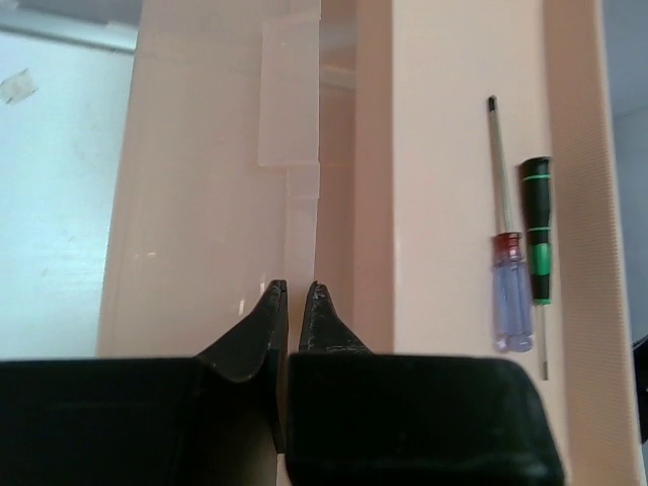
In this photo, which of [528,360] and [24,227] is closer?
[528,360]

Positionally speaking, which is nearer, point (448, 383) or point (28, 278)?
point (448, 383)

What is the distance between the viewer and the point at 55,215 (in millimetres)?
353

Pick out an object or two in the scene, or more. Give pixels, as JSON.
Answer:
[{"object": "purple-handled screwdriver", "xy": [511, 305]}]

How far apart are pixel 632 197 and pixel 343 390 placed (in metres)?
0.855

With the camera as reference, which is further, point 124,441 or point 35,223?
point 35,223

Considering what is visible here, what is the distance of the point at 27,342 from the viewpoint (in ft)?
1.091

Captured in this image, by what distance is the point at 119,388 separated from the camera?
3.3 centimetres

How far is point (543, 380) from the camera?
268mm

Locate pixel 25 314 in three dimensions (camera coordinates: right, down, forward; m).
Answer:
(-0.247, 0.057, 0.335)

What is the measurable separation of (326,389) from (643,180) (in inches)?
33.71

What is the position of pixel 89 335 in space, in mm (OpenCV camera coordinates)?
(-202, 79, 351)

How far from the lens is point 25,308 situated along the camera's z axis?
0.335 m

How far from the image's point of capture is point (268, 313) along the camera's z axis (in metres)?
0.109

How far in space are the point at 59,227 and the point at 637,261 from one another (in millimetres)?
840

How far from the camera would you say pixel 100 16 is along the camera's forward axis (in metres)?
0.387

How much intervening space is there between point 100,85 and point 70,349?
0.250 meters

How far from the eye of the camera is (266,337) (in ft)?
0.301
